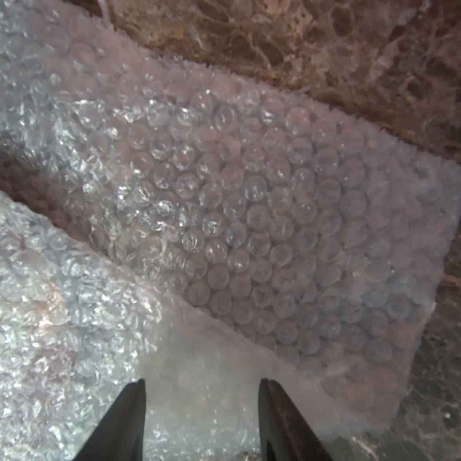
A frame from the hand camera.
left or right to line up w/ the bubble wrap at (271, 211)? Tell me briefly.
The bubble wrap at (271, 211)? right.

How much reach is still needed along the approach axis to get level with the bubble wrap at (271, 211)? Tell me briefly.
Around 4.9 cm forward.

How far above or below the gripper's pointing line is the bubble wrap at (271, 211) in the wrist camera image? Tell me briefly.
4.8 cm up.

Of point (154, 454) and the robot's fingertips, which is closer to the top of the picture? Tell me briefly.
The robot's fingertips are closer to the top edge than point (154, 454).

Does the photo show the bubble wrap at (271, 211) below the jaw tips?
No.

